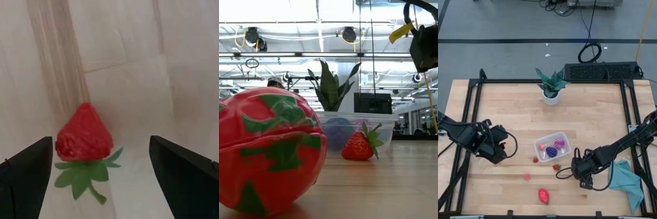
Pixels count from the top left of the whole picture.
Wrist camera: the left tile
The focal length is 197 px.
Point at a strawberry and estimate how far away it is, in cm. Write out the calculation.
Position in the image: (83, 135)
Edge pixels: (57, 153), (102, 124)
Size in pixels = sqrt((102 - 57)^2 + (153 - 124)^2) = 54 px
Physical size: about 2.9 cm
Depth = focal length * physical size / size in pixels = 197 * 2.9 / 54 = 10.6 cm
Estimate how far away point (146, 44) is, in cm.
10.8
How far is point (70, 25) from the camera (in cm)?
11.3
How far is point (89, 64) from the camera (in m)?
0.116
